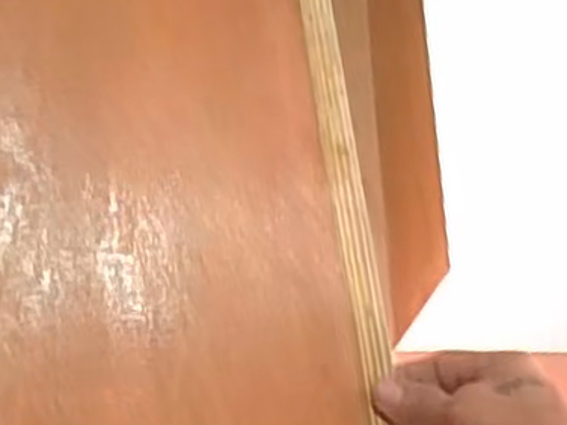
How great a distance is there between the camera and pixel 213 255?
0.569m

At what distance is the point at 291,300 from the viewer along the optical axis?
562mm

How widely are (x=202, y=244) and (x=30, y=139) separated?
11.8 cm

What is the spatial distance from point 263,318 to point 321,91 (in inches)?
5.87

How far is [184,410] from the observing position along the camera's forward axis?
1.744ft

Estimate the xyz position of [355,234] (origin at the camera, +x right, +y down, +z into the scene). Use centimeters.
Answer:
(4.0, 1.3, 58.4)

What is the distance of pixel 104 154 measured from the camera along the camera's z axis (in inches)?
23.10

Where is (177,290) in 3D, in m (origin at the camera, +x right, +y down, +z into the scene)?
(-0.059, 0.043, 0.557)

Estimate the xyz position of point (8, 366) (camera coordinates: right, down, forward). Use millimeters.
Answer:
(-145, 81, 522)

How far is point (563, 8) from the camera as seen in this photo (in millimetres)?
846

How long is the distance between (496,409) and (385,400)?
64mm

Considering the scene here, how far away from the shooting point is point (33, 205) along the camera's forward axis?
564 mm

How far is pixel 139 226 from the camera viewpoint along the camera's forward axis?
0.570 meters

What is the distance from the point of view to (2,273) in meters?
0.543

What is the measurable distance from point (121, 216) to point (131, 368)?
0.292 ft

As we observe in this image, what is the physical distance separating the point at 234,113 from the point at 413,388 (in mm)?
196

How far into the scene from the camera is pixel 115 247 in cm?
56.2

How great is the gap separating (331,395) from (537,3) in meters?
0.445
